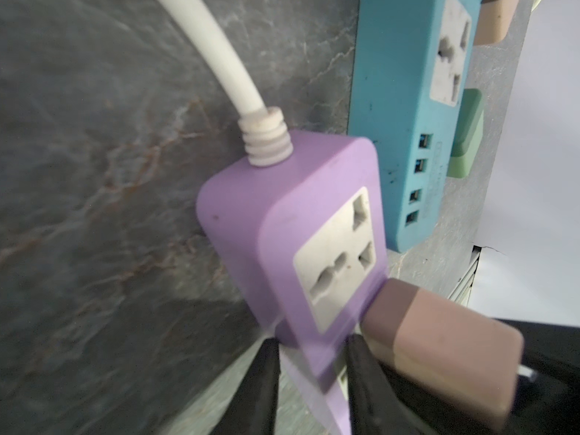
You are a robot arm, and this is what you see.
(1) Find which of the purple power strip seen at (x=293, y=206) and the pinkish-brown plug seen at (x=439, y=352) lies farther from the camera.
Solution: the pinkish-brown plug
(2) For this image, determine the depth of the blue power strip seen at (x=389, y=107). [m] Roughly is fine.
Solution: 0.10 m
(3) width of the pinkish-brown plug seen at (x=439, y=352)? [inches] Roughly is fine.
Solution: 1 in
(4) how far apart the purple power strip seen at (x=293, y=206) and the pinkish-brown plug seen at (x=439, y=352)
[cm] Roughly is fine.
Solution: 7 cm
